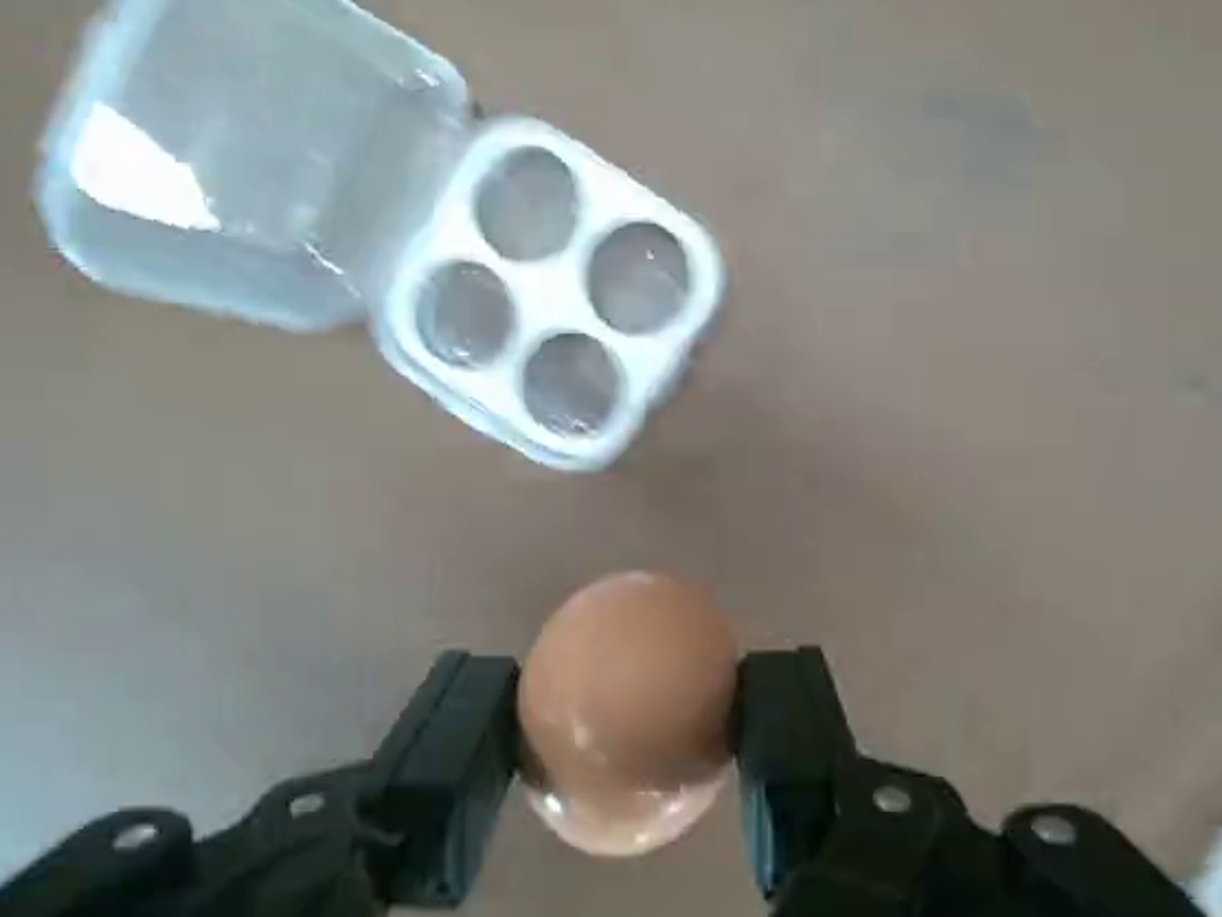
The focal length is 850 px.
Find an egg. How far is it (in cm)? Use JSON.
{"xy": [628, 676], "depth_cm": 12.4}
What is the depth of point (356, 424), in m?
0.35
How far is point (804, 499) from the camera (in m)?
0.34
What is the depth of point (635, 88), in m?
0.32
